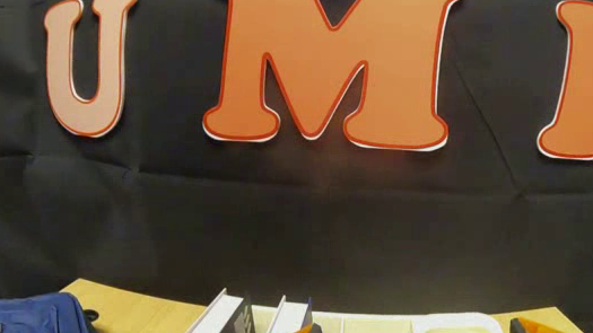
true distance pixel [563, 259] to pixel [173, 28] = 83.2 cm
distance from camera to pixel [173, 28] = 53.4 cm
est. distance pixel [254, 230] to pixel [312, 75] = 30.2 cm
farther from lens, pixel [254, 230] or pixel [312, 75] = pixel [254, 230]
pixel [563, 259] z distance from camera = 53.1 cm
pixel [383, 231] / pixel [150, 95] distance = 46.0 cm
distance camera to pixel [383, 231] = 57.0 cm
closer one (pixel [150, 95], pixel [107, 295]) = pixel [150, 95]
